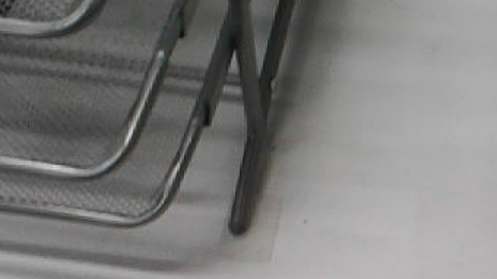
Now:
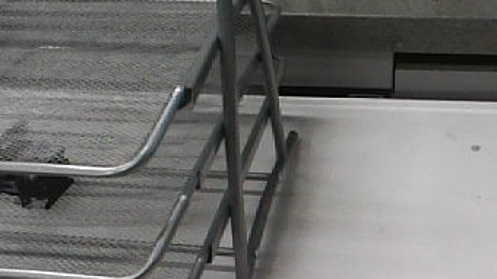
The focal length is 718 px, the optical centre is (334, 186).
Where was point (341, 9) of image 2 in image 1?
out of view
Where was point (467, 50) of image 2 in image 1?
out of view
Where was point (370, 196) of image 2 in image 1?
out of view
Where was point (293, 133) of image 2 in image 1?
out of view
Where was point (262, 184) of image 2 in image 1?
out of view
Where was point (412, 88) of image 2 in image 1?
out of view
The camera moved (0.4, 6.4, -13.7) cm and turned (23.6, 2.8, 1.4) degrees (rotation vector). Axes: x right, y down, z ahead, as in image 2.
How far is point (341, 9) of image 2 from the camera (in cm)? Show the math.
Match in image 1: out of view, so can't triangulate
Depth by eye ≈ 72.2 cm
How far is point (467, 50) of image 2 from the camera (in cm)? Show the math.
Match in image 1: out of view, so can't triangulate
Depth by eye ≈ 71.6 cm
